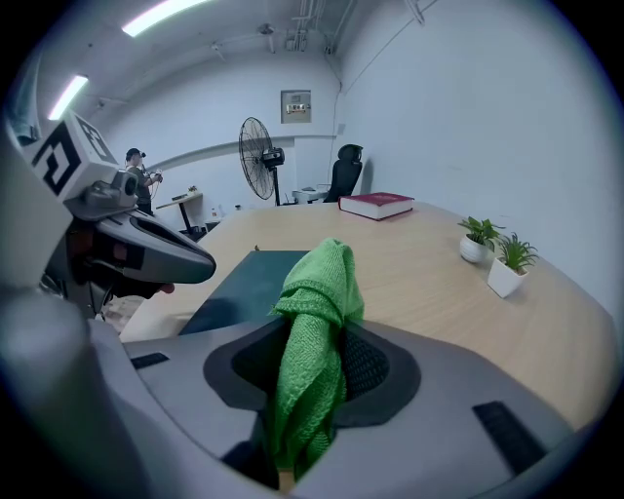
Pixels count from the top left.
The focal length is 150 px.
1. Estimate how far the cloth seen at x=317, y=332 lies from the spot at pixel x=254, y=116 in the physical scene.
about 277.9 cm
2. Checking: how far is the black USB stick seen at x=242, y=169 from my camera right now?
not in frame
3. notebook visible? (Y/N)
Y
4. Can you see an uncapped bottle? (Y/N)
N
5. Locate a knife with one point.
not in the image
